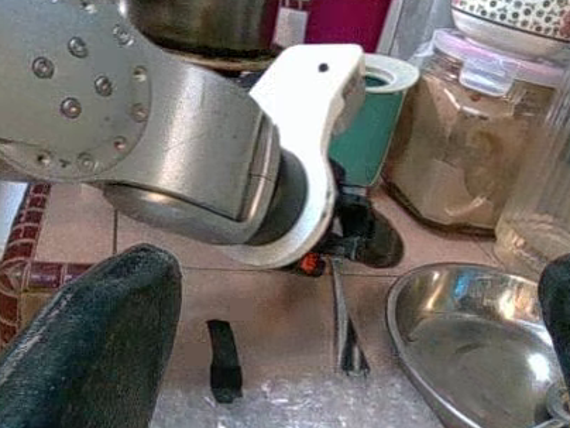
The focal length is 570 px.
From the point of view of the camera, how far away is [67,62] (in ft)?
0.542

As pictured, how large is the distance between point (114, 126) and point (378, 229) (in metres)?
0.159

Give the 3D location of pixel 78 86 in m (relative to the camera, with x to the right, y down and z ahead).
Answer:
(-0.059, -0.036, 0.168)

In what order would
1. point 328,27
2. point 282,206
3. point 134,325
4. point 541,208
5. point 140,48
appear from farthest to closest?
point 328,27, point 541,208, point 282,206, point 140,48, point 134,325

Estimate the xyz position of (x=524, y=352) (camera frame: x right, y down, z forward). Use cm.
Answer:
(14.3, 8.2, 32.4)

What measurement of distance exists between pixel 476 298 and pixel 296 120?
16.9 cm

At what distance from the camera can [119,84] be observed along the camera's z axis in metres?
0.177

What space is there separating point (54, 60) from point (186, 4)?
441mm

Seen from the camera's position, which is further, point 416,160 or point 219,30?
point 219,30

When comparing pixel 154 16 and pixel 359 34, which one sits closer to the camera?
pixel 154 16

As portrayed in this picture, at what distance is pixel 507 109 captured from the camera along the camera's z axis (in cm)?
40.6

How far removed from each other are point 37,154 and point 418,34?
0.421 metres

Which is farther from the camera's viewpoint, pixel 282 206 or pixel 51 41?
pixel 282 206

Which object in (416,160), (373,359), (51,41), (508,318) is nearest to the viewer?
(51,41)

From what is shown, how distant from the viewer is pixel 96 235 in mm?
360

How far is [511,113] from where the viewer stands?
407 millimetres

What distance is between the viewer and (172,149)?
0.627 feet

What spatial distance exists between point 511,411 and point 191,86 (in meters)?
0.224

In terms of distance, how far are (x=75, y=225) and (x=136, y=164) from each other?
201 mm

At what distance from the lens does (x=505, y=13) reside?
395 mm

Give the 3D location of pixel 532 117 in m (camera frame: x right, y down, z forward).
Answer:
(0.182, -0.071, 0.408)

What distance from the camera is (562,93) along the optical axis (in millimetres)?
385

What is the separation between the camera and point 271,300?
1.083 feet
